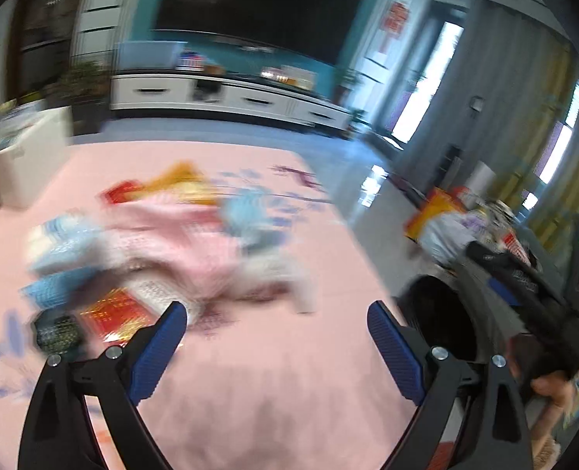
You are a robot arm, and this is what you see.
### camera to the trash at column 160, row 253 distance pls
The camera is 0.20 meters from the trash at column 160, row 253.

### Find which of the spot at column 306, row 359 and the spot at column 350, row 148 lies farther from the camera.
The spot at column 350, row 148 is the farther one.

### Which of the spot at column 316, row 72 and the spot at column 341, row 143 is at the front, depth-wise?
Pretty sure it's the spot at column 316, row 72.

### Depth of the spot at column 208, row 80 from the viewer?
It's roughly 1.45 meters from the lens.

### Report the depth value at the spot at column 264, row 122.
About 1.89 meters.

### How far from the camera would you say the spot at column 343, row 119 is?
I'd say 2.13 meters.

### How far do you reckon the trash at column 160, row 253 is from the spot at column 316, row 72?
Somewhere around 2.35 meters.

